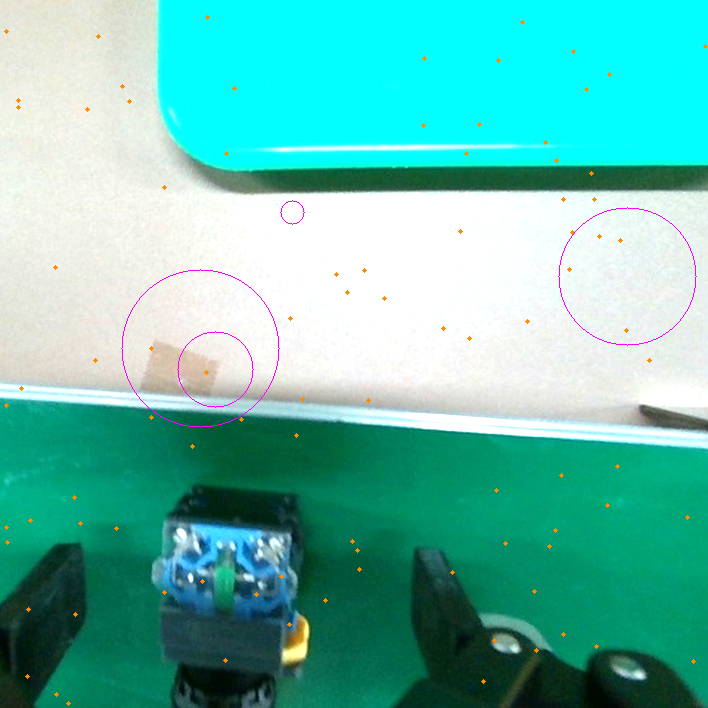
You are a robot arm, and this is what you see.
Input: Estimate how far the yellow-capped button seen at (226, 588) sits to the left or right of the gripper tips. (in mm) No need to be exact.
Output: Left by 5 mm
